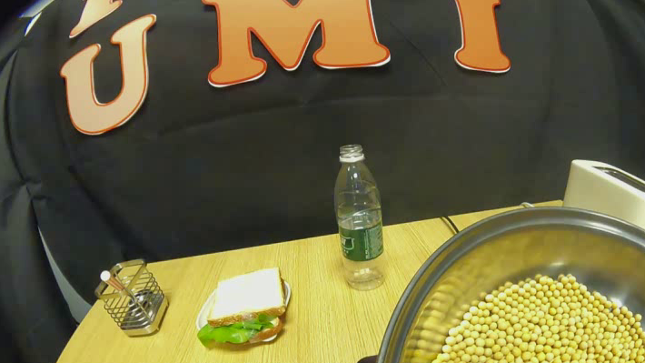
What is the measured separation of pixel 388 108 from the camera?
57.8 cm

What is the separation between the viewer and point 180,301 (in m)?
0.42

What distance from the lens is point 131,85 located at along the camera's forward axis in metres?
0.51

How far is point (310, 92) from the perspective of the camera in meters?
0.56

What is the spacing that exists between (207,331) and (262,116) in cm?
44.8

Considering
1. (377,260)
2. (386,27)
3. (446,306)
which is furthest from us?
(386,27)

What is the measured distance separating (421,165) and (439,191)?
9.0cm

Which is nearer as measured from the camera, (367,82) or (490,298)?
(490,298)

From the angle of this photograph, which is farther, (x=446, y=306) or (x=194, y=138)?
(x=194, y=138)

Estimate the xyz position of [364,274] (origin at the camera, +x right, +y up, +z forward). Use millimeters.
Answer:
(58, -143, 374)

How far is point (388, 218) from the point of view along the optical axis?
2.178ft

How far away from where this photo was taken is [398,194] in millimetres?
643

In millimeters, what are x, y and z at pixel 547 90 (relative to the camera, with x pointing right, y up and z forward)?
(558, 314, 557)

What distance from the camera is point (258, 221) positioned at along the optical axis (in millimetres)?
640

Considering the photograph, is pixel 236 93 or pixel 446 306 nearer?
pixel 446 306

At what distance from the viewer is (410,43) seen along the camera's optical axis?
0.53 m

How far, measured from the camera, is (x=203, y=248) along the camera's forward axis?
2.152 feet

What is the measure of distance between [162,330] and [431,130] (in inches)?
26.31

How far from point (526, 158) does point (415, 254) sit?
1.536ft

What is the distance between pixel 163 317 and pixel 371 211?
38.6 centimetres

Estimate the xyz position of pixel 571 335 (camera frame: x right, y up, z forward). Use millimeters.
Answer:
(164, -101, 110)

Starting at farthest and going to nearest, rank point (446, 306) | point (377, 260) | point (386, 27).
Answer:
point (386, 27), point (377, 260), point (446, 306)

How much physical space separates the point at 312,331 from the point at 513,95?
2.315ft
